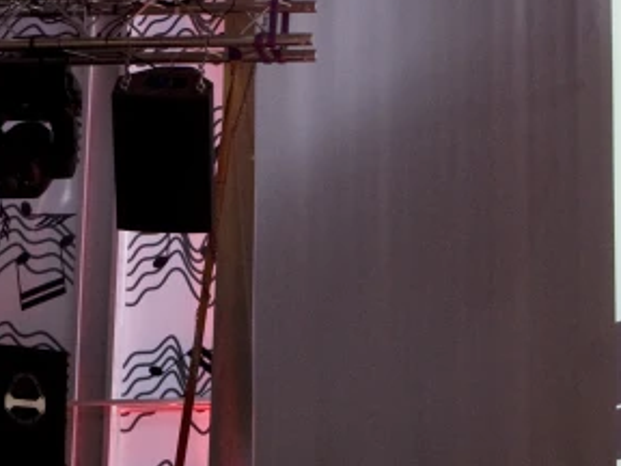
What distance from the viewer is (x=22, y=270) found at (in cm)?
1108

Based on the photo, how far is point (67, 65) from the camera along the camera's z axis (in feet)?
24.9

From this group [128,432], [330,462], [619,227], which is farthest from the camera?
[128,432]

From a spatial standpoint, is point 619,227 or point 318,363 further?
point 318,363

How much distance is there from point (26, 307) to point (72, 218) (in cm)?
67

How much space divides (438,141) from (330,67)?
1085 mm

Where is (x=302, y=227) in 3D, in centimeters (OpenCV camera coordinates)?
(-4, -3, 815)

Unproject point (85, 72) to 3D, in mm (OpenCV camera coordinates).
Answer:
(-1601, -1137, 11672)

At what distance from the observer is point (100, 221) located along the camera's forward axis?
36.1 ft

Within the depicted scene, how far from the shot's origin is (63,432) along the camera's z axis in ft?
19.6

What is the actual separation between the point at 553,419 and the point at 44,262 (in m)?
5.59

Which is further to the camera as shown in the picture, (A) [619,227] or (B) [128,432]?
(B) [128,432]

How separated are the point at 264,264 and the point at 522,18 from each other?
2103 mm

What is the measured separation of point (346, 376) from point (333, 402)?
15 centimetres

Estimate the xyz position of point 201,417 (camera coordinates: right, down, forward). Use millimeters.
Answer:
(-698, 1181, 10384)

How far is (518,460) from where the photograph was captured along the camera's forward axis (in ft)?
21.0

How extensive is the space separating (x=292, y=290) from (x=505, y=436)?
193cm

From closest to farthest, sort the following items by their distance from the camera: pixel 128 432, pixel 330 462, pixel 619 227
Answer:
1. pixel 619 227
2. pixel 330 462
3. pixel 128 432

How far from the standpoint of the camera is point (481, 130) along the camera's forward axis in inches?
278

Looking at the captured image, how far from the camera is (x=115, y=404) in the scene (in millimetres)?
10562

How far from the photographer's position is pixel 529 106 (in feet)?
22.3

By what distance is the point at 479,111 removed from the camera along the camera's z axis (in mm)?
7130
